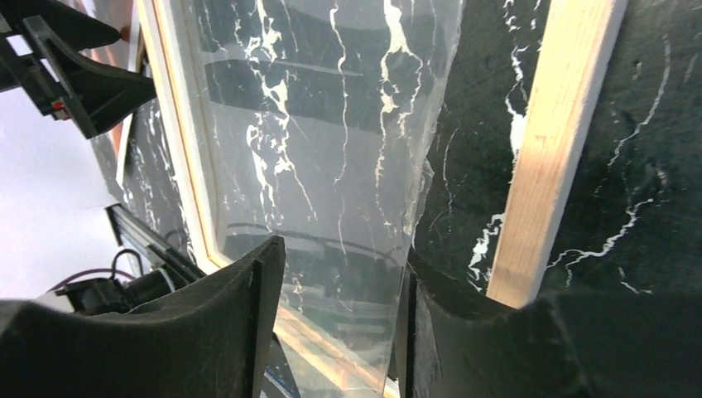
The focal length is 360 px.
From fingertips to the pane, what's the distance? Use cm. Number only.
10.9

